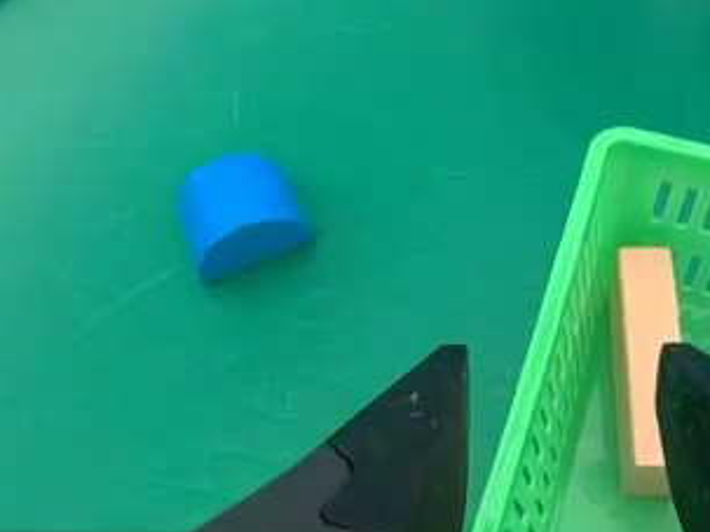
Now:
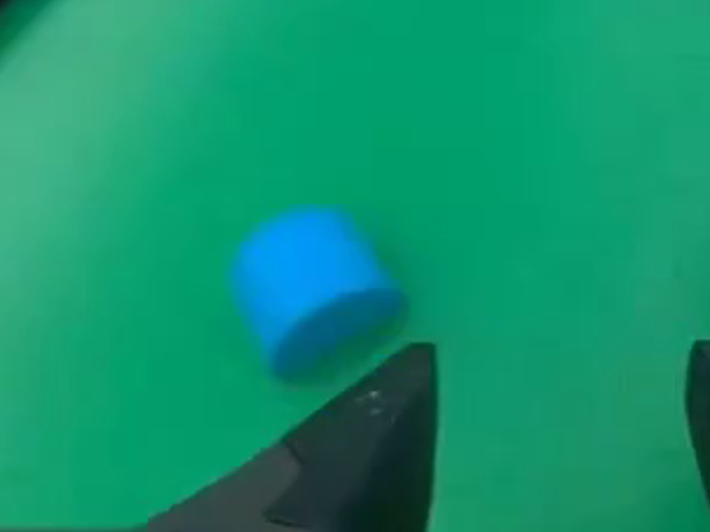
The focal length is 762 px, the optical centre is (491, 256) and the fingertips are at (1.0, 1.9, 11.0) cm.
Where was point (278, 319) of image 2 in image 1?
[208, 237]
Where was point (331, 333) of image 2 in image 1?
[252, 252]
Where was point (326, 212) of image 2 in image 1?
[261, 155]
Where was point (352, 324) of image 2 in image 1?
[270, 246]
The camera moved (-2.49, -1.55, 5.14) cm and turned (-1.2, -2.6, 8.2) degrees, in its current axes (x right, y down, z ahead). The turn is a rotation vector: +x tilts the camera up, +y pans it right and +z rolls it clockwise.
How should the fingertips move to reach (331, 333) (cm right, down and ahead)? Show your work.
Match in image 1: (252, 252)
Lens distortion: small
With the camera's turn undone = (252, 252) rotated by (1.2, 2.6, -8.2) degrees = (290, 267)
Shift in y = 267 - 333 = -66 px
Pixels from centre = 267 - 256 = 11 px
Depth = (focal length · move down - pixels from centre · move ahead) / shift = (762 · (-1.55) - 11 · 5.14) / (-66) = (-1181.1 - 56.54) / (-66) = -1237.64 / (-66) = 18.8 cm
Right of the camera = (x - centre x) · depth / focal length = (331 - 491) · 18.8 / 762 = -3.9 cm
Down from the camera = (y - centre y) · depth / focal length = (333 - 256) · 18.8 / 762 = 1.9 cm
Offset = (right, down, depth) - fingertips = (-3.9, 1.9, 18.8) - (1.0, 1.9, 11.0) = (-4.9, 0.0, 7.8) cm
Is that point where the fingertips would close? no
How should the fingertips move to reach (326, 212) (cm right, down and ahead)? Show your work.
Match in image 1: (261, 155)
Lens distortion: small
With the camera's turn undone = (261, 155) rotated by (1.2, 2.6, -8.2) degrees = (285, 171)
Shift in x = 285 - 326 = -41 px
Pixels from centre = 285 - 491 = -206 px
Depth = (focal length · move right - pixels from centre · move ahead) / shift = (762 · (-2.49) - (-206) · 5.14) / (-41) = (-1897.38 - (-1058.84)) / (-41) = -838.54 / (-41) = 20.5 cm
Right of the camera = (x - centre x) · depth / focal length = (326 - 491) · 20.5 / 762 = -4.4 cm
Down from the camera = (y - centre y) · depth / focal length = (212 - 256) · 20.5 / 762 = -1.2 cm
Offset = (right, down, depth) - fingertips = (-4.4, -1.2, 20.5) - (1.0, 1.9, 11.0) = (-5.4, -3.1, 9.5) cm
Is that point where the fingertips would close? no
